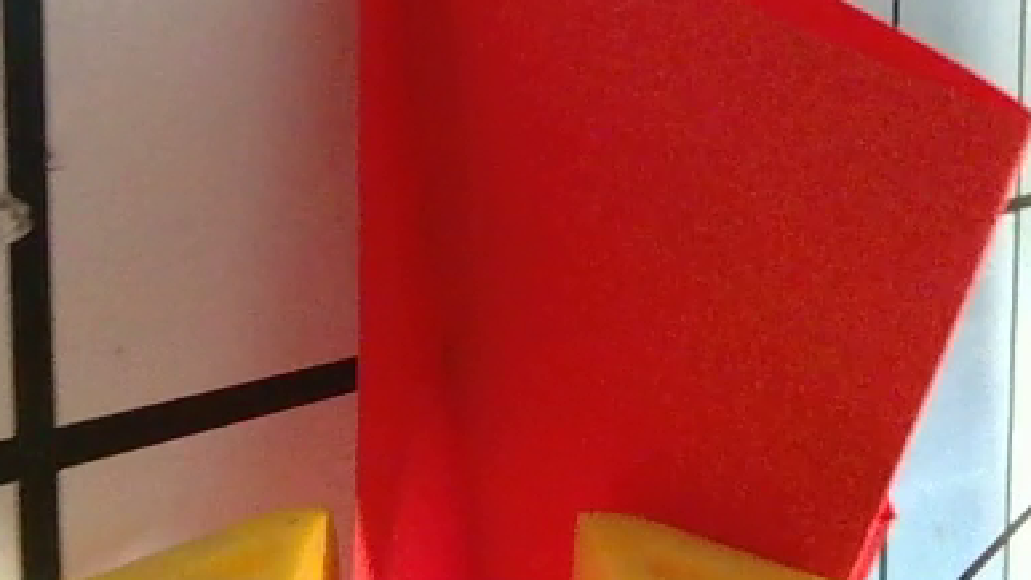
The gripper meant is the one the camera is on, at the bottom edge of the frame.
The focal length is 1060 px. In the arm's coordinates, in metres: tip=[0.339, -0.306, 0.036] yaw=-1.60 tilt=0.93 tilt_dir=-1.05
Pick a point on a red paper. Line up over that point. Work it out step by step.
Red paper: pixel (655, 252)
Going straight down, the gripper lands at: (265, 497)
Error right in the image ≈ 0.008 m
Error up in the image ≈ 0.028 m
Image right, in the arm's axes = (cos(yaw), sin(yaw)) = (cos(-1.60), sin(-1.60)) = (-0.029, -1.000)
Image up, in the arm's axes = (-sin(yaw), cos(yaw)) = (1.000, -0.029)
Move = error right * image right + error up * image up = 0.008 * (-0.029, -1.000) + 0.028 * (1.000, -0.029) = (0.028, -0.009) m
Goal = tip + move = (0.339, -0.306) + (0.028, -0.009) = (0.367, -0.315) m
Distance to move = sqrt(0.028^2 + (-0.009)^2) = 0.029 m
Lined up to begin with (within 0.02 m)? 0.029 >= 0.02, so no
